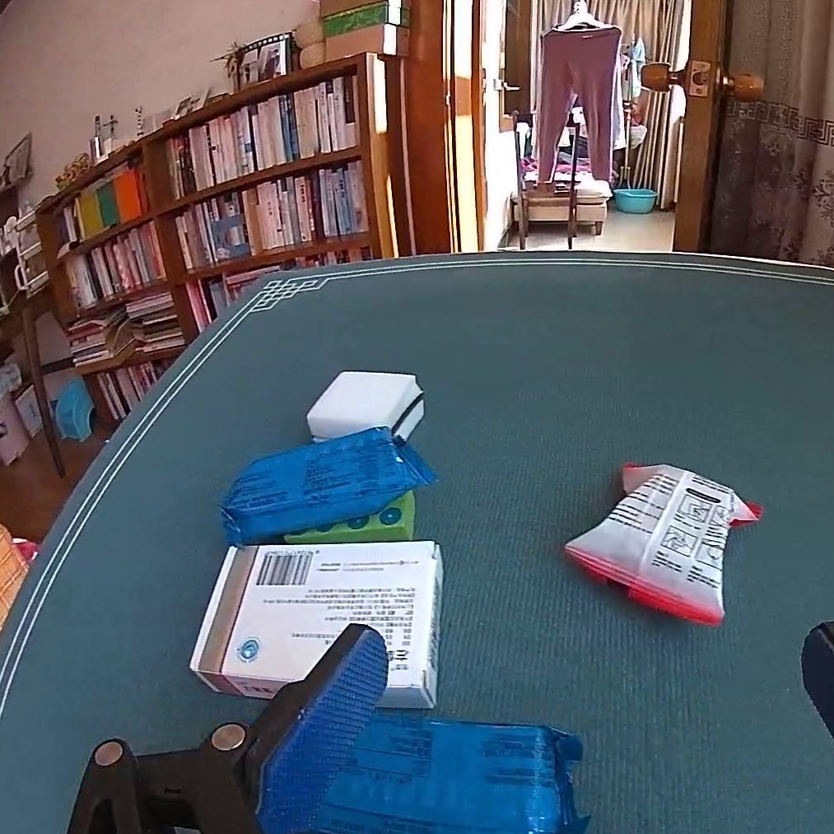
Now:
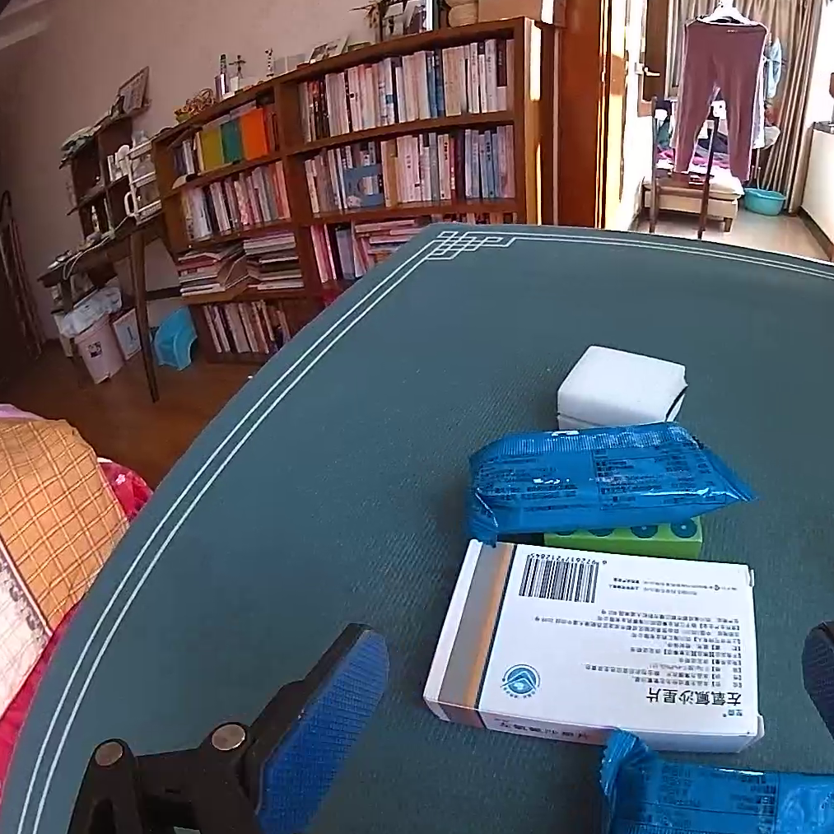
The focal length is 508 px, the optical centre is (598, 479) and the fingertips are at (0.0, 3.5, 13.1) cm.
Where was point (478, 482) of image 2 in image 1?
[227, 499]
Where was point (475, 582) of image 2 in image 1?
[229, 579]
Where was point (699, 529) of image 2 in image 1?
[403, 516]
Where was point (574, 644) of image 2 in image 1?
[286, 618]
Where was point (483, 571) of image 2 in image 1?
[235, 570]
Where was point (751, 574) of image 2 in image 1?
[436, 548]
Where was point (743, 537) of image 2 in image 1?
[471, 516]
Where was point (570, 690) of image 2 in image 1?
[280, 653]
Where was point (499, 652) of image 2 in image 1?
[238, 630]
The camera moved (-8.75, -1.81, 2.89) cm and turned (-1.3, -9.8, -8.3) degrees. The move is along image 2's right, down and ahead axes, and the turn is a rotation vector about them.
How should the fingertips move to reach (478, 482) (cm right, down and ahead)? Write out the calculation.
Same point in image 1: (227, 499)
Lens distortion: too large to triangulate
Depth ~ 17.7 cm
Right of the camera = (x - centre x) * depth / focal length = (478 - 598) * 17.7 / 508 = -4.2 cm
Down from the camera = (y - centre y) * depth / focal length = (482 - 479) * 17.7 / 508 = 0.1 cm
Offset = (right, down, depth) - fingertips = (-4.2, 0.1, 17.7) - (0.0, 3.5, 13.1) = (-4.2, -3.4, 4.6) cm
If I closed now, would that point be between the fingertips? no
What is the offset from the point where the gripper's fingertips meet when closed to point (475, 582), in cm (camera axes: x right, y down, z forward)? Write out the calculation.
Same point in image 1: (229, 579)
Lens distortion: too large to triangulate
Depth ~ 16.6 cm
Right of the camera ~ -4.2 cm
Down from the camera ~ 3.5 cm
Offset = (right, down, depth) - fingertips = (-4.2, 3.5, 16.6) - (0.0, 3.5, 13.1) = (-4.2, 0.0, 3.5) cm
If I closed now, would that point be between the fingertips? no
